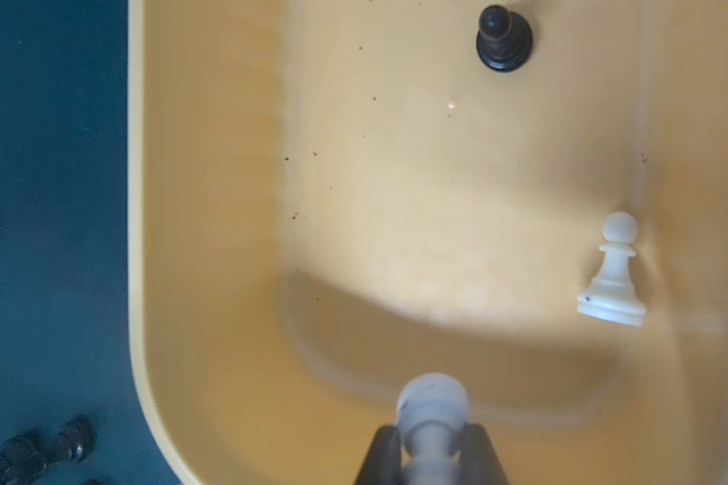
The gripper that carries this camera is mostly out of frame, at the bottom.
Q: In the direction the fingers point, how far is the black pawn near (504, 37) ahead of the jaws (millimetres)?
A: about 95 millimetres
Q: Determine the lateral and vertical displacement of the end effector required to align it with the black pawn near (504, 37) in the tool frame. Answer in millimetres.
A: 29 millimetres to the right and 62 millimetres up
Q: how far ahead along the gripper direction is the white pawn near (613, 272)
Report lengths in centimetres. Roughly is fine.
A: about 6 centimetres
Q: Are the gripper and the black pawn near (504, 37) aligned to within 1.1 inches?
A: no
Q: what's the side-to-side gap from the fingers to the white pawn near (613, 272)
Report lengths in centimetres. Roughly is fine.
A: 6 centimetres to the right
